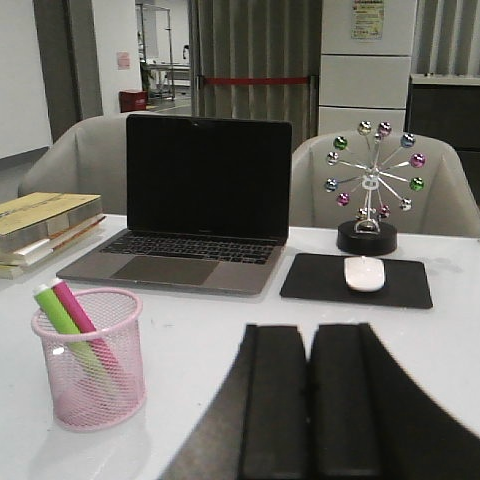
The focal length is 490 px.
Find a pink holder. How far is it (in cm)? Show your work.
Location: (95, 367)
Endpoints: (80, 291), (114, 424)
Size in the image = √((114 − 80)² + (424 − 291)²) = 137 px
Real size ≈ 12.7 cm
Depth = focal length × real size / size in the image = 490 × 12.7 / 137 = 45.4 cm
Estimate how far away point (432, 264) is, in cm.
79.7
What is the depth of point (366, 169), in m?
0.833
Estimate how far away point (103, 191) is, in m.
1.289
